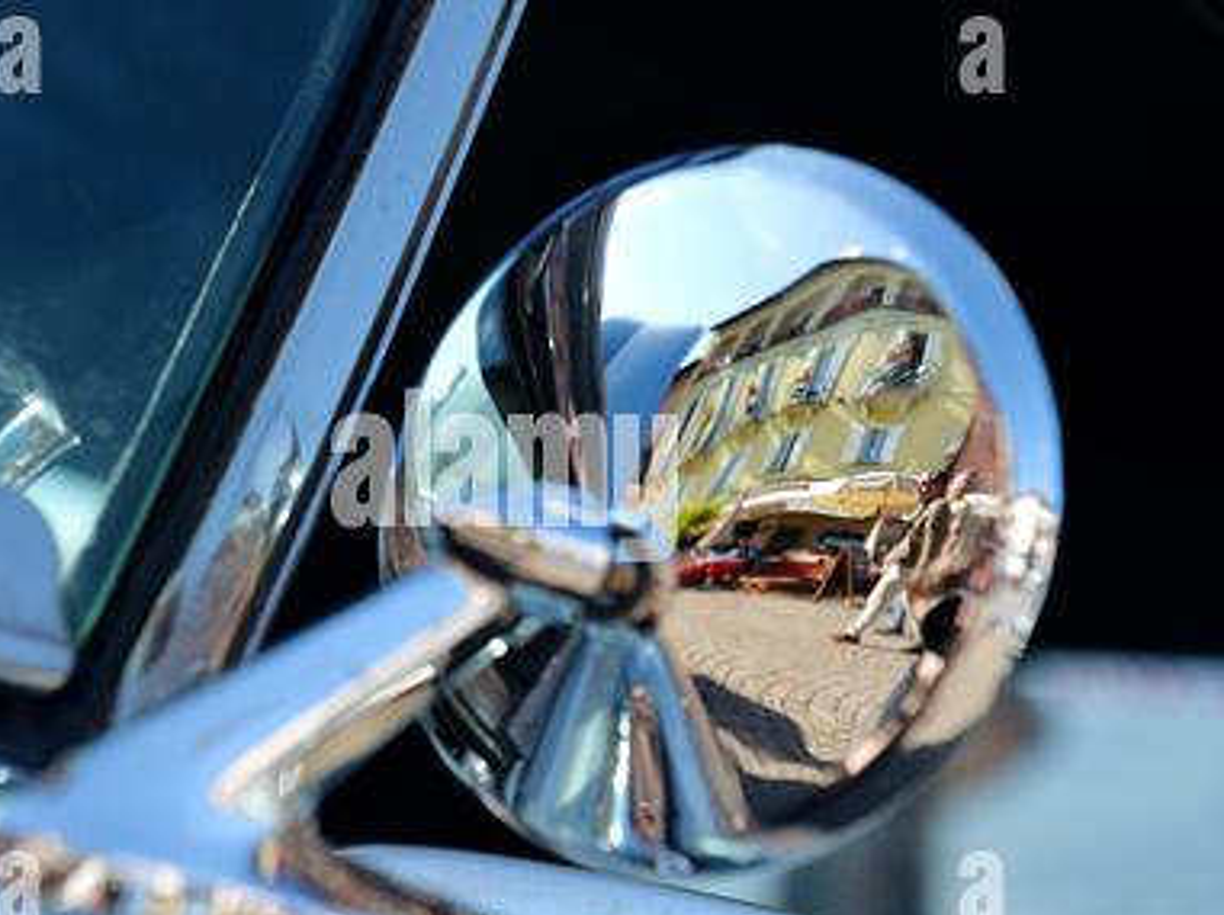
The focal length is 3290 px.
- So how far away from us is the round mirror housing in this picture? No need to be exact. Say it as you would aloud.
- fifty-six centimetres
- What's the camera depth reading for the chrome mirror stem? No need to be exact. Say it as you would aloud.
- forty-eight centimetres
- Find the distance between the round mirror housing at (734, 508) and the chrome mirror stem at (258, 797). No need to be exact. Say it as you would aloud.
- twelve centimetres
- How far is the spot at pixel (705, 264) from where the picture was taken? No need to be exact. Say it as you would aloud.
- fifty-seven centimetres
